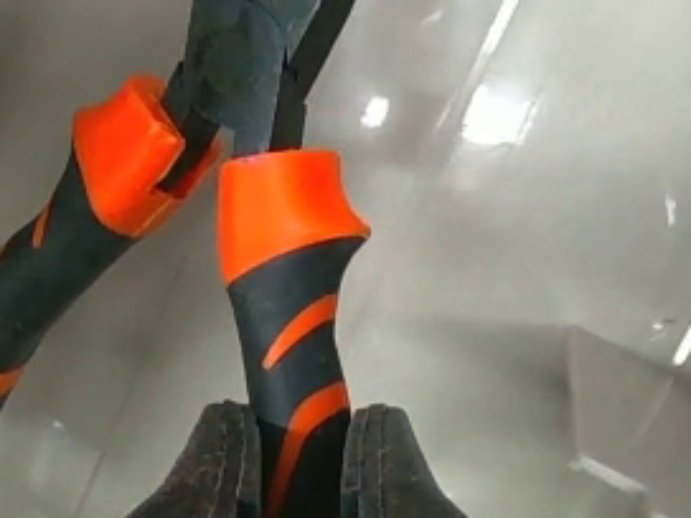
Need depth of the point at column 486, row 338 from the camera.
roughly 22.1 cm

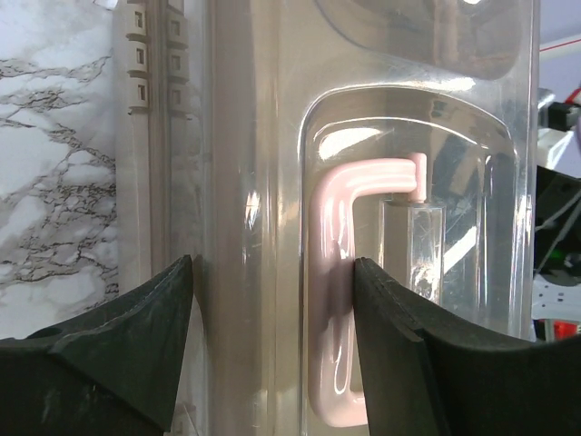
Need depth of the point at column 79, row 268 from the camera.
roughly 28.0 cm

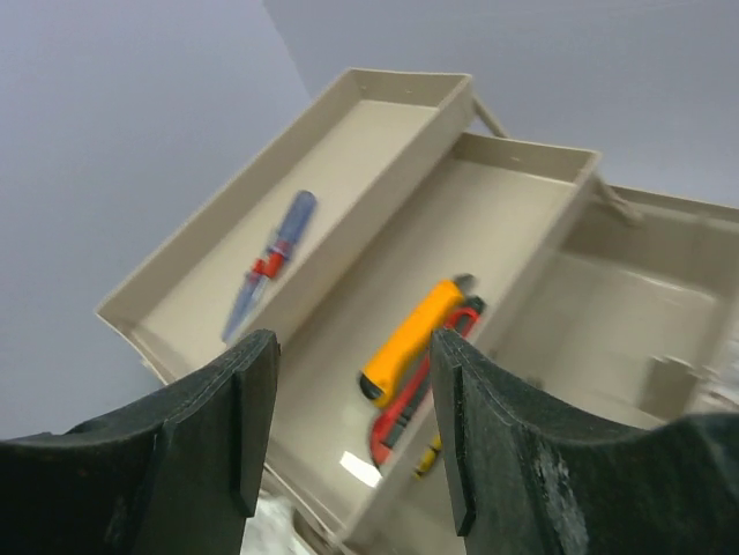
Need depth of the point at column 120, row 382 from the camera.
roughly 61.6 cm

